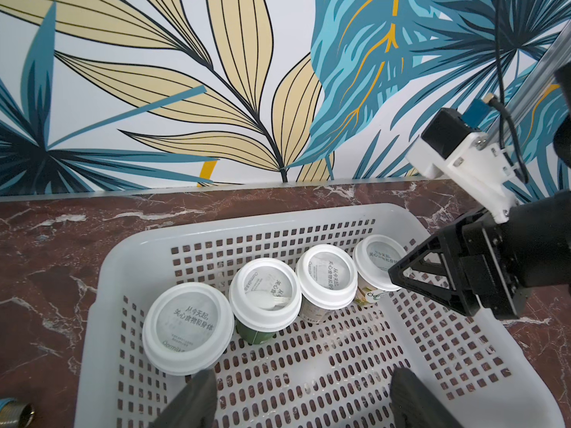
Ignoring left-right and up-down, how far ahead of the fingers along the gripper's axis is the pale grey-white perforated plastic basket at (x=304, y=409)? 0.100 m
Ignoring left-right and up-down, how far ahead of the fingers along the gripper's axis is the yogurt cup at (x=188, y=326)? 0.102 m
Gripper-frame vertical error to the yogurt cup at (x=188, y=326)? down by 0.081 m
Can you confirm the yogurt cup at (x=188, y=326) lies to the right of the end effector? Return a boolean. false
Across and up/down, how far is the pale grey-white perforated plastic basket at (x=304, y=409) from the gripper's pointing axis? right by 0.002 m, then down by 0.188 m
